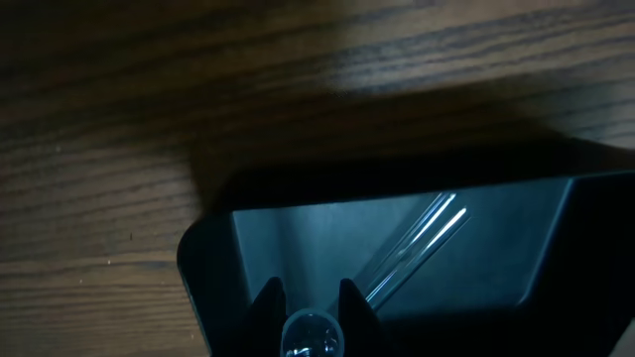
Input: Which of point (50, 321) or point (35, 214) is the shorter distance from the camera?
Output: point (35, 214)
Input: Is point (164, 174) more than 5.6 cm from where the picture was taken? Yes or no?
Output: yes
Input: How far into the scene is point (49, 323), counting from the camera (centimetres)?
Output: roughly 16.5 cm
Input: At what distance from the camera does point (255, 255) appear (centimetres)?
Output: roughly 15.4 cm
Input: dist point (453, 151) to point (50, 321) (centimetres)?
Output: roughly 21.7 cm
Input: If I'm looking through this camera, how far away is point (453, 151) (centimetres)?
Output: roughly 14.1 cm
